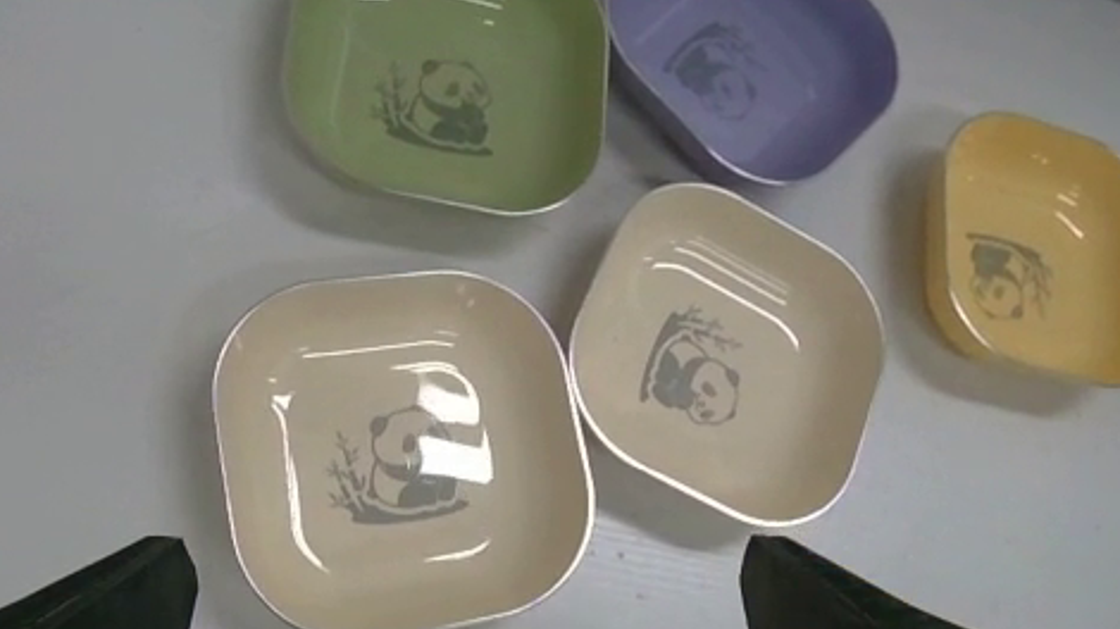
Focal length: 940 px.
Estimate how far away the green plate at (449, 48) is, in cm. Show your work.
Real span ~ 14.2 cm
Edge pixels: (292, 28), (603, 89)
Span in the image = sqrt((603 - 292)**2 + (89 - 28)**2) = 317 px
Depth = focal length * real span / span in the image = 940 * 14.2 / 317 = 42.1 cm
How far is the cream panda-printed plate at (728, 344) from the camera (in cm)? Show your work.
Real span ~ 14.2 cm
Edge pixels: (590, 284), (863, 421)
Span in the image = sqrt((863 - 590)**2 + (421 - 284)**2) = 305 px
Depth = focal length * real span / span in the image = 940 * 14.2 / 305 = 43.8 cm
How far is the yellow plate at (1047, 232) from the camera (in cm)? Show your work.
Real span ~ 13.1 cm
Edge pixels: (1028, 366), (1079, 138)
Span in the image = sqrt((1079 - 1028)**2 + (366 - 138)**2) = 234 px
Depth = focal length * real span / span in the image = 940 * 13.1 / 234 = 52.6 cm
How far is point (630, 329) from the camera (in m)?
0.437
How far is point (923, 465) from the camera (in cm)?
46.5
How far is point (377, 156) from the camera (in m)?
0.420
